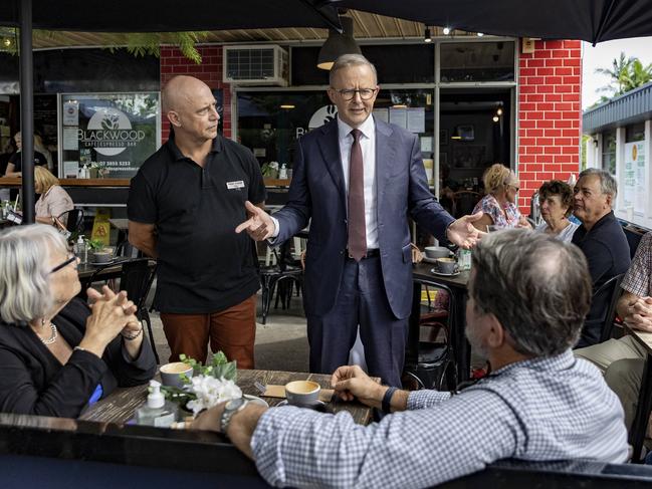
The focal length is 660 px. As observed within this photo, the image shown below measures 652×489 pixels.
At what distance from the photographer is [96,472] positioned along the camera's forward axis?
4.12ft

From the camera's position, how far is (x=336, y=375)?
1.99 meters

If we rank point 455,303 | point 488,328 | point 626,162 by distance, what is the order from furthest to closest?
point 626,162 → point 455,303 → point 488,328

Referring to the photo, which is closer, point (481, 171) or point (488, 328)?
point (488, 328)

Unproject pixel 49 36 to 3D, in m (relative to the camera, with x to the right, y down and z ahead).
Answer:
(-3.46, -2.61, 8.34)

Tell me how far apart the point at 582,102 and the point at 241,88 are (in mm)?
4562

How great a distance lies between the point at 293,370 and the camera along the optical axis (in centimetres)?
511

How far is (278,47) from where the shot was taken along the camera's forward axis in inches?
349

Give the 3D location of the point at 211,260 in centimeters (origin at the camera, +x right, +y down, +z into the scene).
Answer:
(-53, 7, 305)

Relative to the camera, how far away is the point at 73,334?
2105 millimetres

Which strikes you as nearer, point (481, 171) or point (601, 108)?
point (481, 171)

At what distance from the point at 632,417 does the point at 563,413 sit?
219 cm

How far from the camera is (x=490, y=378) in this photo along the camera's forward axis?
52.9 inches

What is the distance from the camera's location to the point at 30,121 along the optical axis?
2.73 meters

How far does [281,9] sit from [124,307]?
217 cm

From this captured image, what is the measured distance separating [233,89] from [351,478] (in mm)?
8747

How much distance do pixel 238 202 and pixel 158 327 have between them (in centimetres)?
367

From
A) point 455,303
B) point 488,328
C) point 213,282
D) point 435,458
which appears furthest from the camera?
point 455,303

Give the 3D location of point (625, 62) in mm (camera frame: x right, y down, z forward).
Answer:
(26355, -16008, 58531)

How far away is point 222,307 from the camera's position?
3.09m

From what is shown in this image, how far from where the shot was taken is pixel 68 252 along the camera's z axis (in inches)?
78.9

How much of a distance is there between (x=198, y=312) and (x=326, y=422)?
196 cm
